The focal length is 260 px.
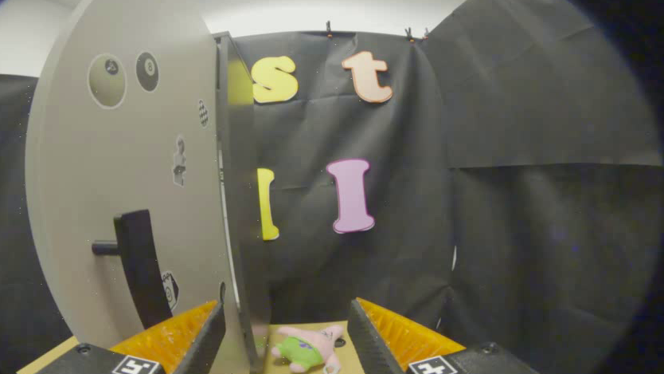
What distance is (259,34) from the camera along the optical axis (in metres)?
0.95

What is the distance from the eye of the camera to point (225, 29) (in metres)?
0.94

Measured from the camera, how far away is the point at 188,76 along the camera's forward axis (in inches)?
11.23

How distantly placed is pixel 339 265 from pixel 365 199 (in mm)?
294

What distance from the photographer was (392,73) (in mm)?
985

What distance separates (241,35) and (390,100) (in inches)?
28.83

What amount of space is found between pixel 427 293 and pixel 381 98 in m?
0.91

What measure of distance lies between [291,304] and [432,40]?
4.530ft

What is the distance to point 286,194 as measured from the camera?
0.91 metres

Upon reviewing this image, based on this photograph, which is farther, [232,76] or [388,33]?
[388,33]

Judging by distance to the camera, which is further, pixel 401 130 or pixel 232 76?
pixel 401 130

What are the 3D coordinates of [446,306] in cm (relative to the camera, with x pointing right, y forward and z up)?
(52.0, 93.8, -55.9)

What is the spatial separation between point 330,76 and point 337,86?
0.205ft

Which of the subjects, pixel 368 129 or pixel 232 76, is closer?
pixel 232 76

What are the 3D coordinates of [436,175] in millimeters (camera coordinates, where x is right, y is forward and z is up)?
(410, 962, 60)

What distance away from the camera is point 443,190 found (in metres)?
0.96

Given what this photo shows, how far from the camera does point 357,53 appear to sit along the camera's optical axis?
979mm

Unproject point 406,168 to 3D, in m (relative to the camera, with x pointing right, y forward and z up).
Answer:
(0.287, 0.973, 0.083)

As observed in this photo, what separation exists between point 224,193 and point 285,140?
564 millimetres

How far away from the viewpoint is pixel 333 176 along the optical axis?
3.101 feet

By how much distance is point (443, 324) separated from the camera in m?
0.93
